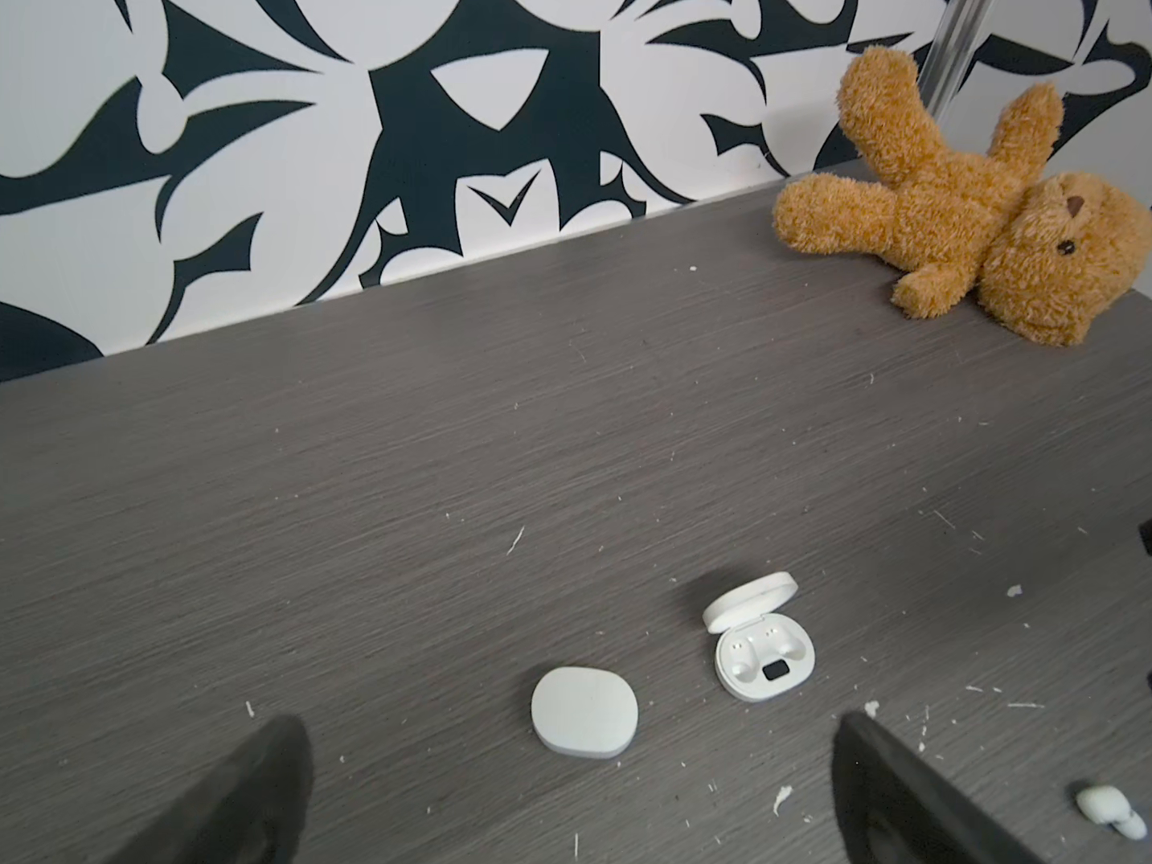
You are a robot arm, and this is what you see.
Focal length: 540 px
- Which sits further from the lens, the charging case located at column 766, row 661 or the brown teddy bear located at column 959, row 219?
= brown teddy bear
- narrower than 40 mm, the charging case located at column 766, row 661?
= No.
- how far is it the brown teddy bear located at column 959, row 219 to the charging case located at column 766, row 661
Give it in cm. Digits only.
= 45.6
